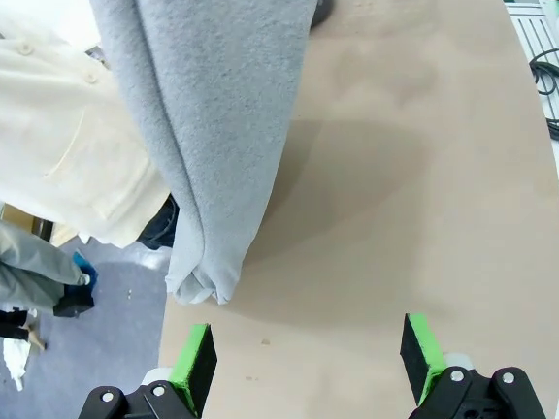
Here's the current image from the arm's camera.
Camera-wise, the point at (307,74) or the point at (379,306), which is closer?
Of the point at (307,74) and the point at (379,306), nearest the camera position is the point at (379,306).
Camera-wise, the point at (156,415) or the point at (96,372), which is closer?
Of the point at (156,415) and the point at (96,372), nearest the camera position is the point at (156,415).
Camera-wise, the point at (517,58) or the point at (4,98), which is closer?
Of the point at (517,58) and the point at (4,98), nearest the camera position is the point at (4,98).
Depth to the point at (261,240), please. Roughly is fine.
In camera coordinates, the point at (261,240) has a depth of 509 mm.
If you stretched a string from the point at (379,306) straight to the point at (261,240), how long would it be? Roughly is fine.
Measured in 3D, the distance from the point at (379,306) to the point at (261,240) is 194 mm.
